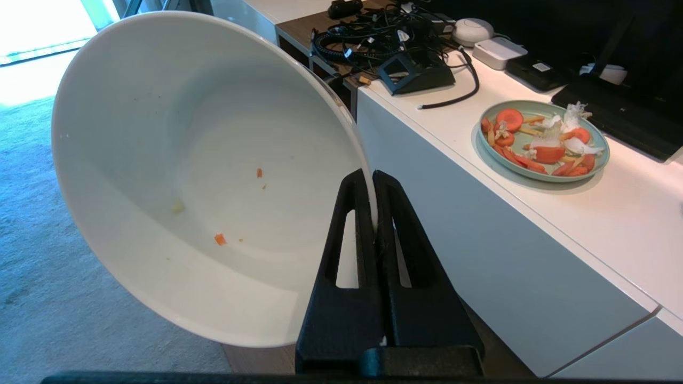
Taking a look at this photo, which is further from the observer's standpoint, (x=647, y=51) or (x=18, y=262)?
(x=18, y=262)

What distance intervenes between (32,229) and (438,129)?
114.0 cm

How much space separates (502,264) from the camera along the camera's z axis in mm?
564

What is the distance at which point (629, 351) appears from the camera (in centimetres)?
43.2

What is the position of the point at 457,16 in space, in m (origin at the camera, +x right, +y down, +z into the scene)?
(0.306, -0.472, 0.896)

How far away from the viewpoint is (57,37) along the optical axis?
183.1 cm

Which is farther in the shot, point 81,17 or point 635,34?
point 81,17

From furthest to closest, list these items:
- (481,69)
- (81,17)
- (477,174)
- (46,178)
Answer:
(81,17)
(46,178)
(481,69)
(477,174)

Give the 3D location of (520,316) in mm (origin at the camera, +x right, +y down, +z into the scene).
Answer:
(305, 207, 581)

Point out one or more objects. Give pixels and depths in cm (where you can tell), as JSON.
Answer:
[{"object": "pale-green plate", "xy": [520, 141], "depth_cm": 57.2}, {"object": "dish", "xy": [203, 176]}]

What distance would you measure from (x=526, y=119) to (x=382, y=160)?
0.28 metres

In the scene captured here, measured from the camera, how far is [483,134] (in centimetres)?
57.3

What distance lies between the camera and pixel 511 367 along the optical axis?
72.4cm

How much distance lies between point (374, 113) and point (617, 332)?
0.51 m

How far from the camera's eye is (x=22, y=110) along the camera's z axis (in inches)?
54.64

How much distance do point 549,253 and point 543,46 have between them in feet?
1.73

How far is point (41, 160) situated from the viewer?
118.0cm

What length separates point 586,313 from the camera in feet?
1.51
